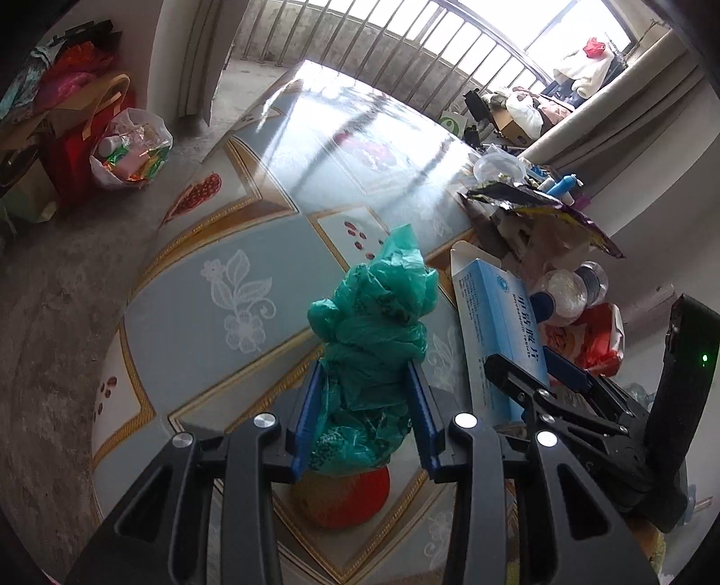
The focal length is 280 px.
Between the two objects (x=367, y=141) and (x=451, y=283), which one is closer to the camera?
(x=451, y=283)

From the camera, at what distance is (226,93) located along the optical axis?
97.5 centimetres

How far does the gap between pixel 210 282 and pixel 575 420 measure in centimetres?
19.5

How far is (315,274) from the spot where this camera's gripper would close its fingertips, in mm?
69

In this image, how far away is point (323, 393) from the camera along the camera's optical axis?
4.22 inches

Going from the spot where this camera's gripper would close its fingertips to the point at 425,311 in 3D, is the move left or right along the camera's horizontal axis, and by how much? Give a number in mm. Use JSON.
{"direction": "right", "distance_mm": 29}

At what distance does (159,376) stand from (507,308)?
0.227 meters

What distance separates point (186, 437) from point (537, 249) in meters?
0.347

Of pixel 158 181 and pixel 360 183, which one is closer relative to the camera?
pixel 360 183

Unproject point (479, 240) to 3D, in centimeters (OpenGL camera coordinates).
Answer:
(13.4, 7.1, -28.9)

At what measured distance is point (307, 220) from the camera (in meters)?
0.184

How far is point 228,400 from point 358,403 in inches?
2.33

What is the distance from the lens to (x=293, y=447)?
2.65 inches

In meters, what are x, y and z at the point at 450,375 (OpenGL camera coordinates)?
(0.063, -0.051, -0.183)

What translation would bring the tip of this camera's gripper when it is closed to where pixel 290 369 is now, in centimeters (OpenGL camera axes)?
(-3.5, 0.2, -0.3)

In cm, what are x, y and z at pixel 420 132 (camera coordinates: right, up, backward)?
(9.7, 27.6, -38.4)

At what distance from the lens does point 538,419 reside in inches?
3.72

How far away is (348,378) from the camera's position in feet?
0.368

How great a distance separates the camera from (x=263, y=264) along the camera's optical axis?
0.498 ft

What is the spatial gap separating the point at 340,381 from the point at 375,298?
3.8 cm

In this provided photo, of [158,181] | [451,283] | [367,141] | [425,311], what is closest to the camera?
[425,311]

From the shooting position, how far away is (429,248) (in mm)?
237

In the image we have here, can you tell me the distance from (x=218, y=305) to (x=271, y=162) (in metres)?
0.132

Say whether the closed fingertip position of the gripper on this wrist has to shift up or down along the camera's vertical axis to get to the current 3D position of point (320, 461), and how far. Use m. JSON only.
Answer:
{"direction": "down", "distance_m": 0.028}

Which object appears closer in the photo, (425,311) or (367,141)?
(425,311)

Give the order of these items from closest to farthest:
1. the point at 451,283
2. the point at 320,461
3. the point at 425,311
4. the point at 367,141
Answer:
1. the point at 320,461
2. the point at 425,311
3. the point at 451,283
4. the point at 367,141

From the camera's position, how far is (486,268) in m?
0.204
